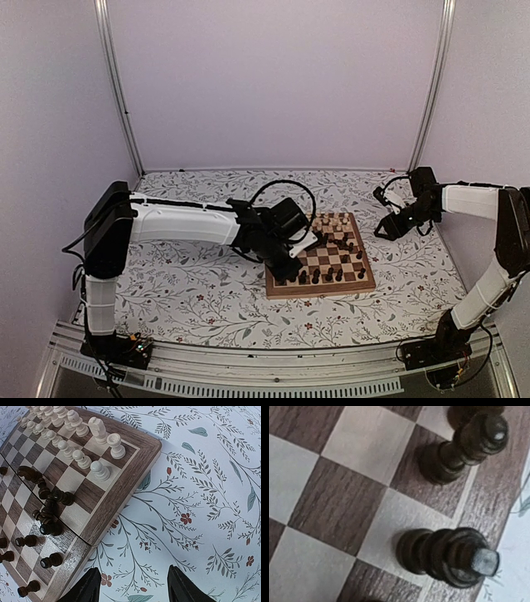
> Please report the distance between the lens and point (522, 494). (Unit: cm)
Maybe 16.8 cm.
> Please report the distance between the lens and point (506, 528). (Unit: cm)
Maybe 16.2 cm.
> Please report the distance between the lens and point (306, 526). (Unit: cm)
Maybe 11.4 cm.
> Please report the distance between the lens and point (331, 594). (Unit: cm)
Maybe 11.4 cm.
